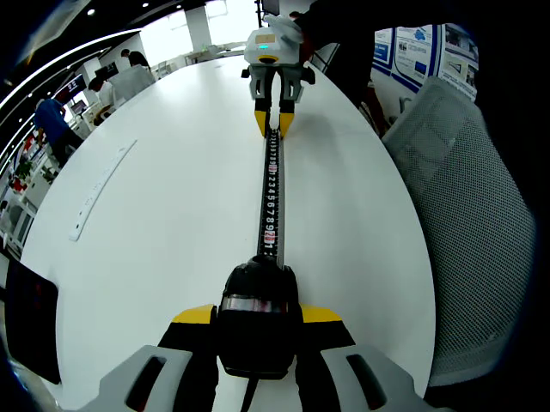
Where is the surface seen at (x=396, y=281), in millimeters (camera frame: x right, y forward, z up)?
(146, 159, -69)

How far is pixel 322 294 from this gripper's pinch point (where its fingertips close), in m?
0.07

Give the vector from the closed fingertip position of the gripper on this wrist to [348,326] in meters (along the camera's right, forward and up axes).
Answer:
(0.076, 0.027, -0.044)

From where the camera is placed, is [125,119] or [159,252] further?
[125,119]

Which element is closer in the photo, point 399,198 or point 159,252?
point 159,252

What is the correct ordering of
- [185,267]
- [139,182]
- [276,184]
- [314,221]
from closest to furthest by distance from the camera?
[185,267], [314,221], [276,184], [139,182]

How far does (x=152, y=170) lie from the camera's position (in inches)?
11.09

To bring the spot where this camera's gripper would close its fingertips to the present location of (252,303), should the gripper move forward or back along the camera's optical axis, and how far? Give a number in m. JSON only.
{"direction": "back", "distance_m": 0.031}

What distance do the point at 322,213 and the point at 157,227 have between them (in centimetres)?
21.2

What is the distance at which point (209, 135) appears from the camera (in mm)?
322

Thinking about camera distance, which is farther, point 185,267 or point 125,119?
point 125,119

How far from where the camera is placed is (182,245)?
19.8cm

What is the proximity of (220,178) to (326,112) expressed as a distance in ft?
0.98

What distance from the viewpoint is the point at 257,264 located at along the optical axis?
0.11 metres

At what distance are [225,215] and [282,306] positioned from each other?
0.498 feet

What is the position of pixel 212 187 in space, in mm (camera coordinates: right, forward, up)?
(-73, 243, 45)

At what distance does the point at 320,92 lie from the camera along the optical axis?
17.36 inches

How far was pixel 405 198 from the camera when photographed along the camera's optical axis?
0.22 meters

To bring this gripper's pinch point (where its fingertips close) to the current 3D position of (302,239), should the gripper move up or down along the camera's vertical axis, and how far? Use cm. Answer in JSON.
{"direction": "up", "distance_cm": 3.8}

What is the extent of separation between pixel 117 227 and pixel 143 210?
2.23 inches

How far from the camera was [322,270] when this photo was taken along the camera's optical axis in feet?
0.57

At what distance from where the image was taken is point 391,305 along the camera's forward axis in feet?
0.48

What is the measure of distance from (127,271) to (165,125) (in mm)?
384

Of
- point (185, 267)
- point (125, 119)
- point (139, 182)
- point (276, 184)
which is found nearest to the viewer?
point (185, 267)

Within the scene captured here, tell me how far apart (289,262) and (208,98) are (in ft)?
1.79

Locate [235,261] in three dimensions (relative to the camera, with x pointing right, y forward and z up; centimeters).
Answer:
(-3.1, 18.6, -4.3)

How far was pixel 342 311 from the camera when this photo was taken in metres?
0.15
